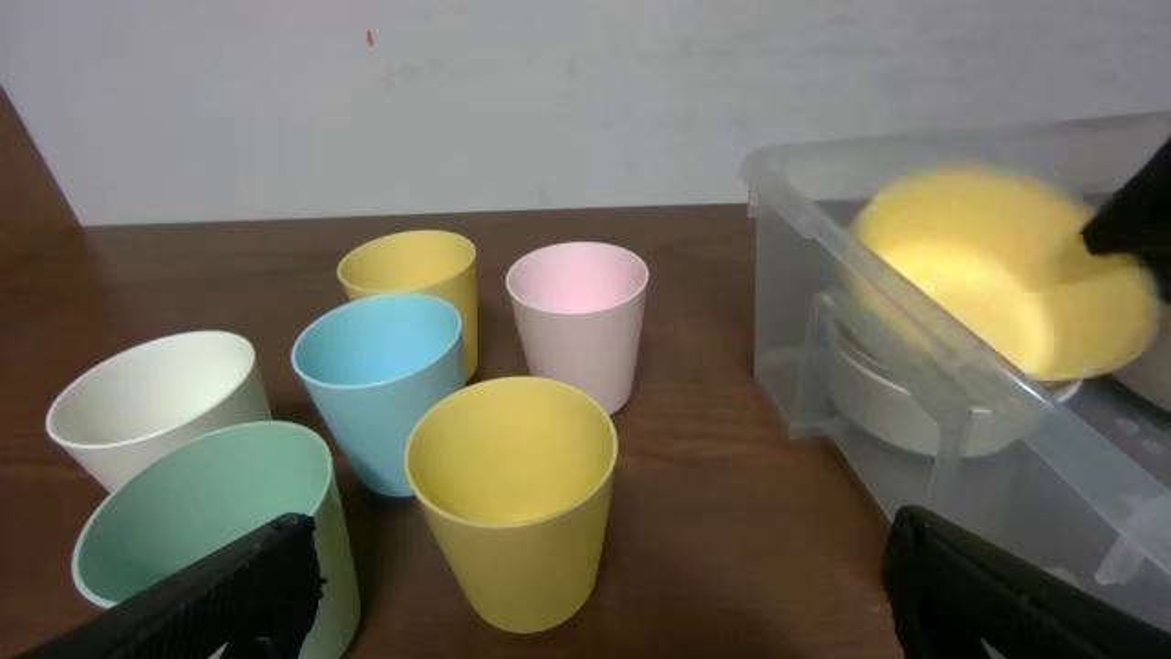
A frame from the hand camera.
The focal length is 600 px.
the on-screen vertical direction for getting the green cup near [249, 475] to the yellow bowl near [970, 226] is up
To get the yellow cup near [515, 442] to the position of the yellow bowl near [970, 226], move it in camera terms 226 mm to the right, 101 mm up and 48 mm forward.
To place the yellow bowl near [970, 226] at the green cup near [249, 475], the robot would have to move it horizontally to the left in the image.
